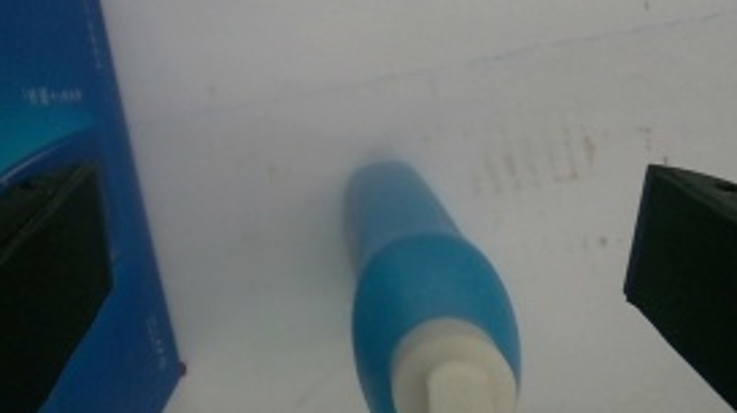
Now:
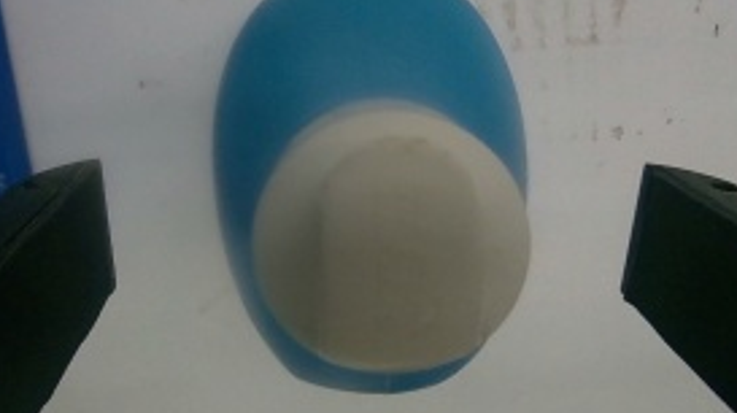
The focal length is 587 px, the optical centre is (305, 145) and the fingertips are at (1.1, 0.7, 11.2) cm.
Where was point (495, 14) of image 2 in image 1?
[498, 166]
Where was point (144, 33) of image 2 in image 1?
[247, 200]
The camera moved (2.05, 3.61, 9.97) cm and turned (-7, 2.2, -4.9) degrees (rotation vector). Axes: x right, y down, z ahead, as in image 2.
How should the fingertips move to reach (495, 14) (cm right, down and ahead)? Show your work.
In image 1: (498, 166)
Lens distortion: small
Corrected for the turn = (498, 166) rotated by (7, -2.2, 4.9) degrees = (474, 110)
Parallax in y = 110 - 14 = 96 px
Pixels from centre = 110 - 145 = -35 px
Depth = (focal length * move down - pixels from centre * move ahead) / parallax = (587 * 3.61 - (-35) * 9.97) / 96 = (2119.07 - (-348.95)) / 96 = 2468.02 / 96 = 25.7 cm
Right of the camera = (x - centre x) * depth / focal length = (495 - 305) * 25.7 / 587 = 8.3 cm
Down from the camera = (y - centre y) * depth / focal length = (14 - 145) * 25.7 / 587 = -5.7 cm
Offset = (right, down, depth) - fingertips = (8.3, -5.7, 25.7) - (1.1, 0.7, 11.2) = (7.2, -6.4, 14.5) cm
Between the fingers? no
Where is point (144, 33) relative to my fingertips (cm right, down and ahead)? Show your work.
In image 1: (247, 200)
Lens distortion: small
Corrected for the turn = (247, 200) rotated by (7, -2.2, 4.9) degrees = (223, 122)
Parallax in y = 122 - 33 = 89 px
Pixels from centre = 122 - 145 = -23 px
Depth = (focal length * move down - pixels from centre * move ahead) / parallax = (587 * 3.61 - (-23) * 9.97) / 89 = (2119.07 - (-229.31)) / 89 = 2348.38 / 89 = 26.4 cm
Right of the camera = (x - centre x) * depth / focal length = (144 - 305) * 26.4 / 587 = -7.2 cm
Down from the camera = (y - centre y) * depth / focal length = (33 - 145) * 26.4 / 587 = -5.0 cm
Offset = (right, down, depth) - fingertips = (-7.2, -5.0, 26.4) - (1.1, 0.7, 11.2) = (-8.3, -5.7, 15.2) cm
Between the fingers? no
